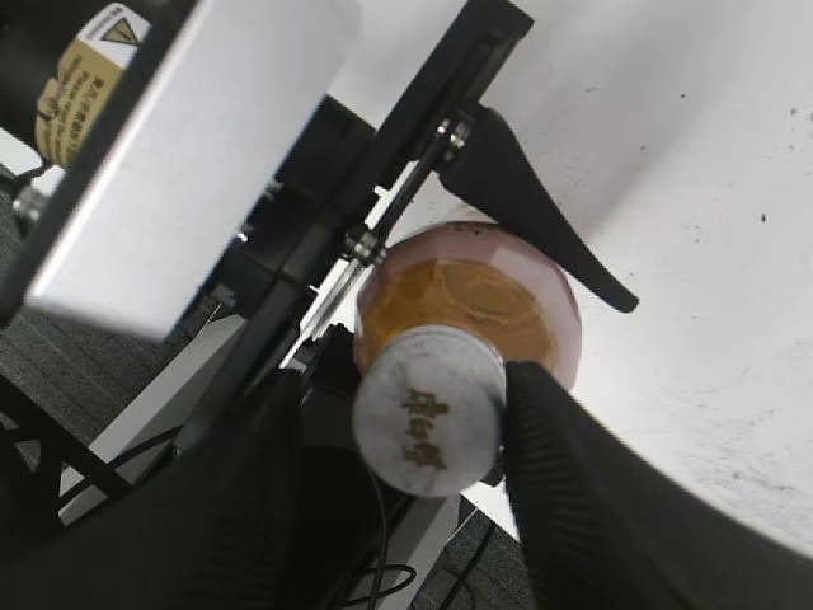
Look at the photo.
> Measure the gap from the fingertips to the cap @ (428, 426).
Approximately 0.006 m
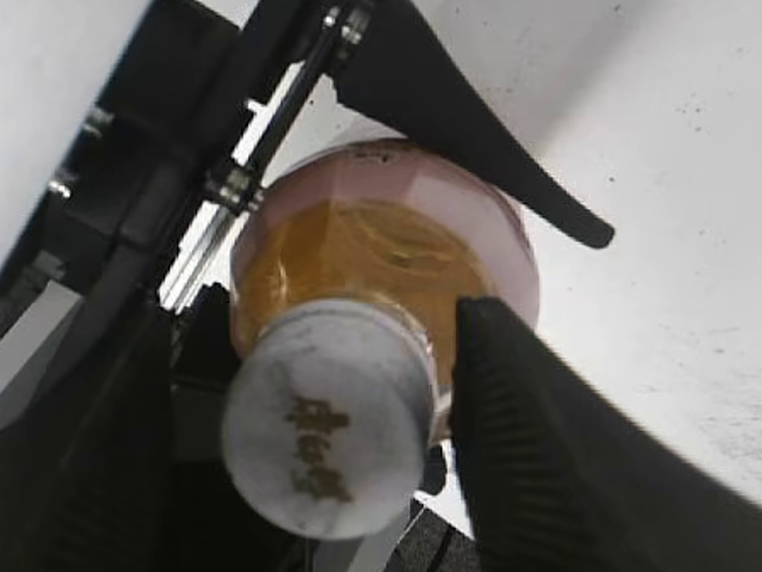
> Measure the gap from the fingertips to the cap @ (327, 434).
Approximately 0.010 m
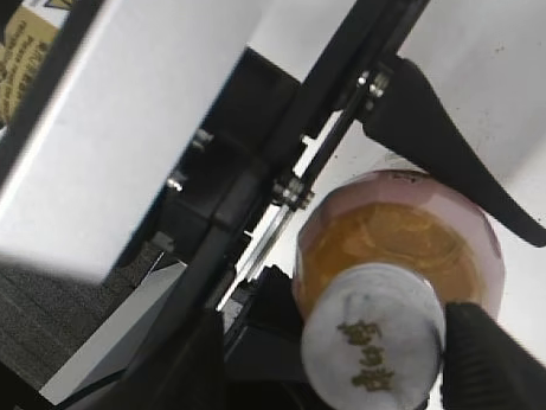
> Measure the gap from the fingertips to the cap @ (373, 340).
Approximately 0.008 m
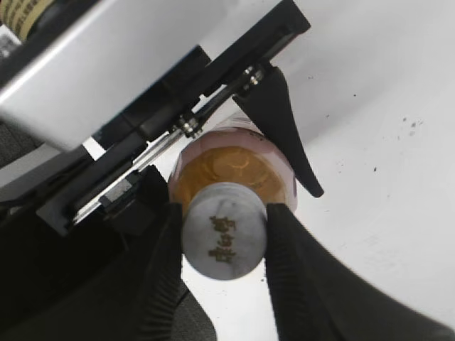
> Measure the gap from the fingertips to the ribbed grey cap @ (224, 241).
Approximately 0.006 m
